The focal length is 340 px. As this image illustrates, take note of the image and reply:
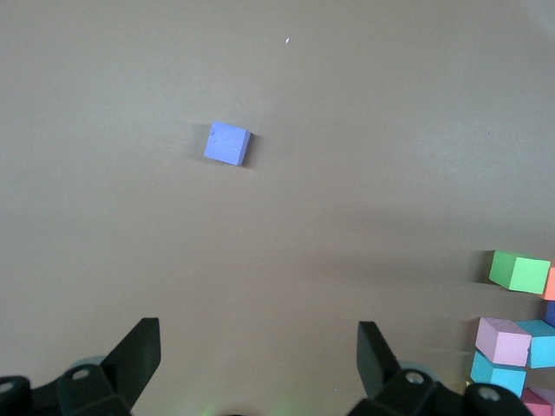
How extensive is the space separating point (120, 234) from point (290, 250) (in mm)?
331

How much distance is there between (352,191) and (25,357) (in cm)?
75.4

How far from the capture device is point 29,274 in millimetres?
669

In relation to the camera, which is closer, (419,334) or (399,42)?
(399,42)

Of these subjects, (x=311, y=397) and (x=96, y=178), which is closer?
(x=96, y=178)

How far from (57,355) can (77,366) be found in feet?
2.471

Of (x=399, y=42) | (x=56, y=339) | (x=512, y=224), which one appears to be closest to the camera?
(x=399, y=42)

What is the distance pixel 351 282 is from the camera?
25.83 inches

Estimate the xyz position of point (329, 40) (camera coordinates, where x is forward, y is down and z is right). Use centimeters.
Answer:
(59.0, -30.3, 8.6)

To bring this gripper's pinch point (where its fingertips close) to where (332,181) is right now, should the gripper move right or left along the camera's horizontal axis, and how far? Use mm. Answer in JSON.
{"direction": "right", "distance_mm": 108}

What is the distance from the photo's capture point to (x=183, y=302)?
2.201 ft

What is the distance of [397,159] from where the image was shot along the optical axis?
61.9cm

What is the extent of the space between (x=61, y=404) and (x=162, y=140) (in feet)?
1.903

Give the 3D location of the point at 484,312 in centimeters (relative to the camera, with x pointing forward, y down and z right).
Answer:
(66.2, 20.0, 40.5)

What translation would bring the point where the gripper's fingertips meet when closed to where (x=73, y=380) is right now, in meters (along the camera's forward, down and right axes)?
(-0.062, -0.010, -0.053)

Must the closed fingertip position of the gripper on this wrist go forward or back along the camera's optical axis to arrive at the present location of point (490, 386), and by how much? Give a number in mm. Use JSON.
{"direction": "back", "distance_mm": 66}

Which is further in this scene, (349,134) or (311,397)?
(311,397)

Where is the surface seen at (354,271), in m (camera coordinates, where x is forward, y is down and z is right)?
(0.653, 0.117, 0.144)

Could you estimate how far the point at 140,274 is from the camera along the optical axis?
2.178ft

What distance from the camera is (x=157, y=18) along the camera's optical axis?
0.591m

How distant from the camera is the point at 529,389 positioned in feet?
2.227

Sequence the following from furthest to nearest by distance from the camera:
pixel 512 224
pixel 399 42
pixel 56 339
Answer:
1. pixel 56 339
2. pixel 512 224
3. pixel 399 42

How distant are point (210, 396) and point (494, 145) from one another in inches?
29.47

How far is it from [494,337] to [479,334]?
0.144ft

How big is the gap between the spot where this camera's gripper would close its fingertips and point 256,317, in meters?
0.531

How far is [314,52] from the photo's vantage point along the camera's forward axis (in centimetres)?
59.4

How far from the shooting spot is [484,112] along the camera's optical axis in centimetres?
60.3
